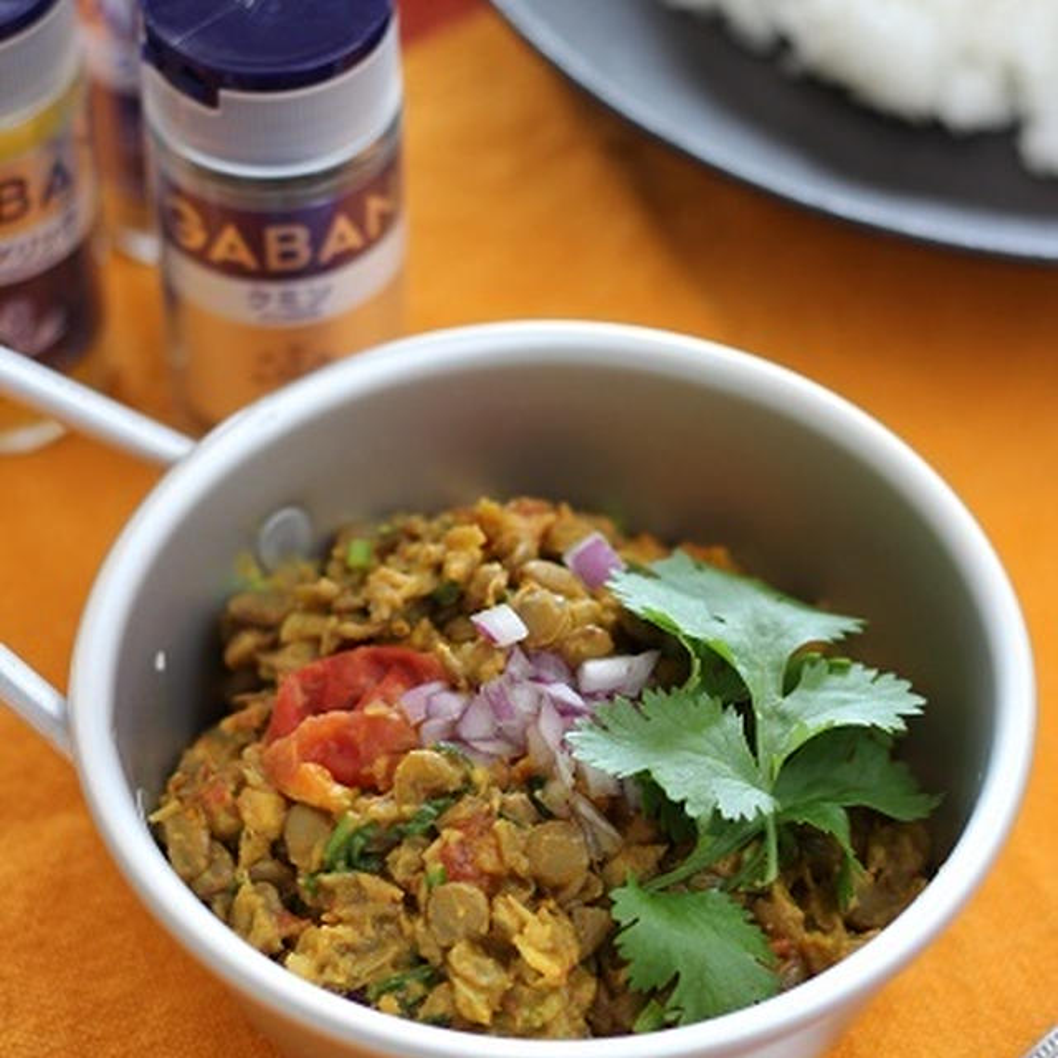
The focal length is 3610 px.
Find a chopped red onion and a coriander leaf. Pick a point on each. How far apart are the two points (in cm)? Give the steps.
Chopped red onion: pixel (529, 716), depth ≈ 49.5 cm
Coriander leaf: pixel (731, 617), depth ≈ 50.3 cm
Difference across the image ≈ 3.1 cm
Depth difference = 50.3 - 49.5 = 0.8 cm
Distance = √(difference across the image² + depth difference²) = √(3.1² + 0.8²) = 3.2 cm
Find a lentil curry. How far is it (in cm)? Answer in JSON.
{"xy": [476, 784], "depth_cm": 48.9}
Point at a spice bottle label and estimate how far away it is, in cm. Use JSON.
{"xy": [283, 253], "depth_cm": 56.0}
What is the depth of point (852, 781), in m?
0.498
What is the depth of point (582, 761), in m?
0.482
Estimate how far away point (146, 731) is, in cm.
51.2
